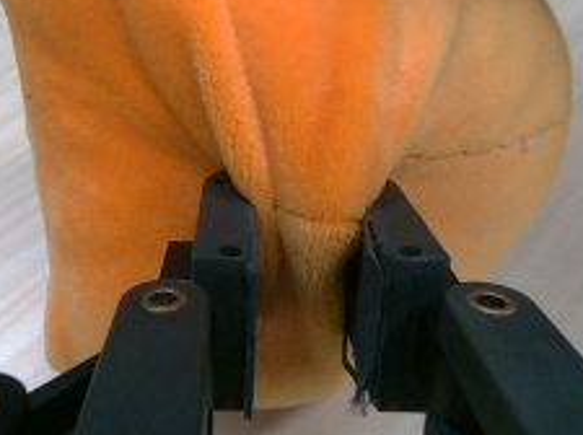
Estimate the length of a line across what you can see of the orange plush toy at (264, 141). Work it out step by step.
True size ≈ 11.6 cm
Edge pixels: (32, 141), (563, 141)
Size in pixels = 563 − 32 = 531 px
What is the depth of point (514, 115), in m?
0.111
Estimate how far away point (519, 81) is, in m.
0.116
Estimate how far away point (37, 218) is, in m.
0.194
